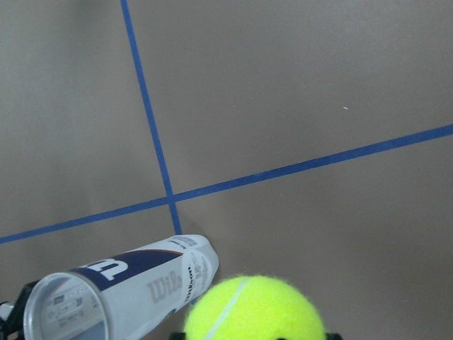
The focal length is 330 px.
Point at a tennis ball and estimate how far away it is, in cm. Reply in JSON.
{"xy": [245, 307], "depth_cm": 15.0}
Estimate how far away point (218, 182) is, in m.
0.41
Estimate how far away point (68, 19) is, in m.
0.49
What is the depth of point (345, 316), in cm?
36.2
